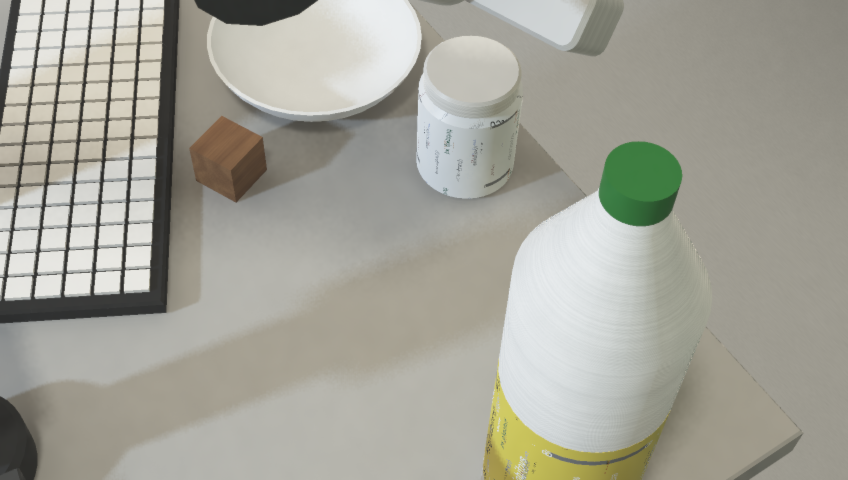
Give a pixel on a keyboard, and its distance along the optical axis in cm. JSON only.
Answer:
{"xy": [86, 158], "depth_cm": 82.7}

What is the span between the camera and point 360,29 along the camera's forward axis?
920 mm

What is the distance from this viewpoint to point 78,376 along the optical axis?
0.74 meters

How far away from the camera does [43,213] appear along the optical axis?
31.55 inches

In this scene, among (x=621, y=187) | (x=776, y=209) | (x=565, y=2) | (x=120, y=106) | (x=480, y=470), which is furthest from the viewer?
(x=776, y=209)

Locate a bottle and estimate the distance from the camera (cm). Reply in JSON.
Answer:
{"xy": [598, 329], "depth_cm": 48.2}

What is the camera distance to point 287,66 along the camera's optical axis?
2.959ft

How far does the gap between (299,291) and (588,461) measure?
287 millimetres

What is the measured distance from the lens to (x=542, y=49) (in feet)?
6.79

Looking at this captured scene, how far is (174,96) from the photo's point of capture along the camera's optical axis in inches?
34.56

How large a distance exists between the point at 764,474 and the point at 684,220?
1.432ft

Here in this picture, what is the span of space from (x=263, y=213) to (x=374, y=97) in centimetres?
11.4

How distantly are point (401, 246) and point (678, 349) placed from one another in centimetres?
34.2

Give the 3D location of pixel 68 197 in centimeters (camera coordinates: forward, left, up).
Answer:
(80.6, 24.5, 2.9)

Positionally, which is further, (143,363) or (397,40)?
(397,40)

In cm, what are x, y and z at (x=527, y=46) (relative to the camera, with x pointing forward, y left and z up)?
(207.4, -18.3, 34.3)

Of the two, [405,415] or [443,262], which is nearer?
[405,415]

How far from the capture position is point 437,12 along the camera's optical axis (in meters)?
2.12

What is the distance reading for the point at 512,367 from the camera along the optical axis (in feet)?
1.78
